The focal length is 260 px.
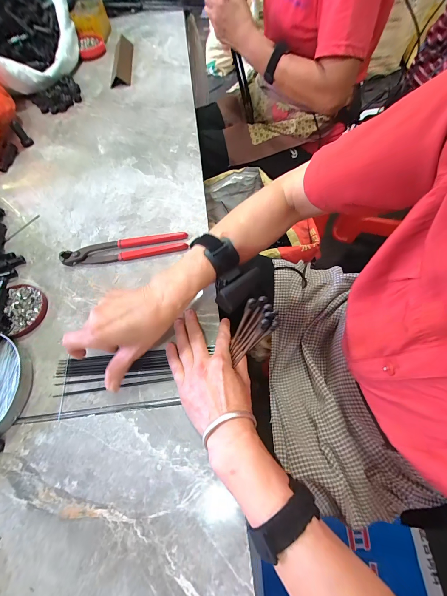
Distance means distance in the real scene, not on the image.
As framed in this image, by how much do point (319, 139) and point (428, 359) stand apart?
759mm

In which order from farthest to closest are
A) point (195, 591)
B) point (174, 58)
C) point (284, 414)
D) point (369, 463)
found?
point (174, 58) → point (284, 414) → point (369, 463) → point (195, 591)

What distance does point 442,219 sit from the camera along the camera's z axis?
192 mm

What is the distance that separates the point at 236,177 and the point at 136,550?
2.649 ft

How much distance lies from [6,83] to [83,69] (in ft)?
0.632

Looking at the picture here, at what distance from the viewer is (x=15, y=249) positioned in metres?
0.436

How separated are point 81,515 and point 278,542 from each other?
21.3 cm

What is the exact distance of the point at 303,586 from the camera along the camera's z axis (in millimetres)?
197

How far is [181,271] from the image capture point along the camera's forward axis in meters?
0.307

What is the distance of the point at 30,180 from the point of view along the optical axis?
0.501m

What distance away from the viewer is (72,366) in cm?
34.4

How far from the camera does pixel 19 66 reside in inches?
21.98

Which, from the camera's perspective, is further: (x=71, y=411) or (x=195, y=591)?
(x=71, y=411)

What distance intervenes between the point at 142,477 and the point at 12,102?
0.778 m

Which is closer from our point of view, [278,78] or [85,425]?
[85,425]

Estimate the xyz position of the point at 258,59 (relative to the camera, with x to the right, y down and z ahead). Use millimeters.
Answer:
(77, -525, 561)

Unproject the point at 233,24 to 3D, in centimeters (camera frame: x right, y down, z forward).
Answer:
(2.1, -58.8, 54.9)

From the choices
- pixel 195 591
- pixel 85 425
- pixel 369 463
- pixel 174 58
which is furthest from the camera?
pixel 174 58

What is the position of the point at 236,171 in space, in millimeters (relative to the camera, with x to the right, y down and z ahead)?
(39, -374, 753)

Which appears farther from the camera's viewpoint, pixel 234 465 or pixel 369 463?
pixel 369 463

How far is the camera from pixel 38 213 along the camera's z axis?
465 mm

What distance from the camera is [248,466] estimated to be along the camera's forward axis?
0.242 metres

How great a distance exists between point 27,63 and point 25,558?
34.94 inches
